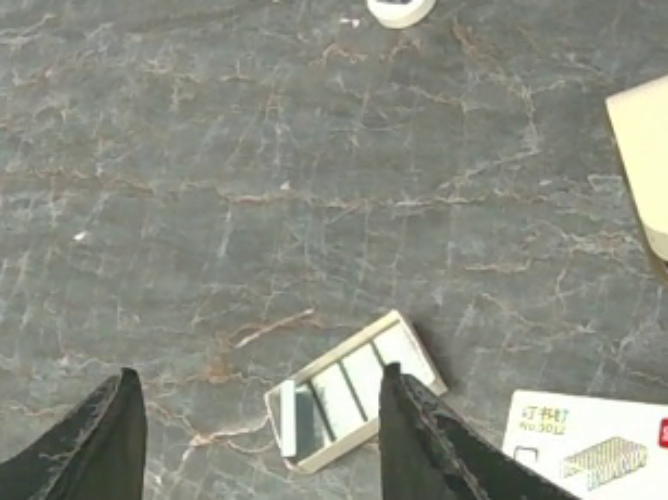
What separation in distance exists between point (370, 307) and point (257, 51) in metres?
0.139

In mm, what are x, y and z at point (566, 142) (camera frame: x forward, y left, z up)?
(323, -77, 36)

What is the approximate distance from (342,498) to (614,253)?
0.385ft

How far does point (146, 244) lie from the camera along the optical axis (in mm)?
394

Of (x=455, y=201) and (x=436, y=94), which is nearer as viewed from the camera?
(x=455, y=201)

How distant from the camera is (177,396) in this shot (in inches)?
13.99

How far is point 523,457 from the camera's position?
26.9 cm

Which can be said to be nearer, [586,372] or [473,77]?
[586,372]

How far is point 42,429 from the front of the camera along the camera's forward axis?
0.381m

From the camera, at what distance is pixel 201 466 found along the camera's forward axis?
13.31 inches

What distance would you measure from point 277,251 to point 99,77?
0.509 feet

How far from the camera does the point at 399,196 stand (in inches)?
13.61

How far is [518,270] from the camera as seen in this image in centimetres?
31.3

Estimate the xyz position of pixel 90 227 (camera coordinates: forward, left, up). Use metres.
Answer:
(0.414, 0.109, 0.010)

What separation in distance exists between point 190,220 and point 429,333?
0.122 metres

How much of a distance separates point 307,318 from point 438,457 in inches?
9.37

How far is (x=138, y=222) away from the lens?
1.318ft

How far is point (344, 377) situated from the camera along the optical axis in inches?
12.48

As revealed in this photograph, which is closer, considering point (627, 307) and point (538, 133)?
point (627, 307)

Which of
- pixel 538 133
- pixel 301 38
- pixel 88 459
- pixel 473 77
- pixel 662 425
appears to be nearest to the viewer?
pixel 88 459

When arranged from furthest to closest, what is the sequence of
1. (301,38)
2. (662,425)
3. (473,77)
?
(301,38), (473,77), (662,425)

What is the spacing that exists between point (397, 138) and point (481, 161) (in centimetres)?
3.7

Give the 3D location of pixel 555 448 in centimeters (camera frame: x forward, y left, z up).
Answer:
(26.7, -6.2, -5.6)
